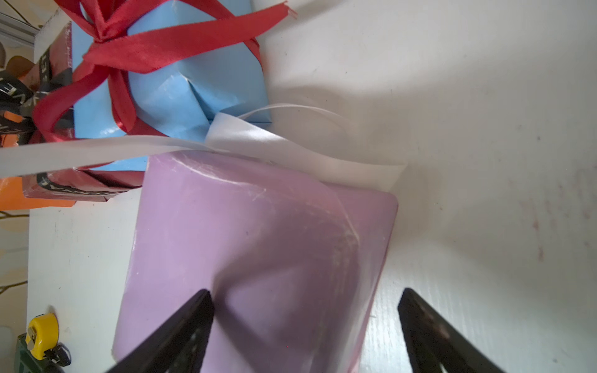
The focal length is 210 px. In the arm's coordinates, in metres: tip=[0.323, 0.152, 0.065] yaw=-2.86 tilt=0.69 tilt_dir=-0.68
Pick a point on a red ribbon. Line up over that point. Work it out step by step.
Red ribbon: at (119, 53)
Going straight down, the gripper lands at: (304, 301)
Offset right in the picture ≈ -0.100 m
Offset up in the picture ≈ 0.119 m
Picture right, in the arm's axes = (cos(yaw), sin(yaw)) = (cos(-2.86), sin(-2.86)) = (-0.961, -0.278)
Picture up, in the arm's axes = (-sin(yaw), cos(yaw)) = (0.278, -0.961)
Move = offset right * picture right + offset up * picture up = -0.100 * (-0.961, -0.278) + 0.119 * (0.278, -0.961) = (0.129, -0.087) m
Target = tip + move = (0.323, 0.152) + (0.129, -0.087) = (0.452, 0.065) m
Distance to move = sqrt(0.129^2 + (-0.087)^2) = 0.156 m
Lined up to begin with (within 0.02 m)? 0.156 >= 0.02, so no
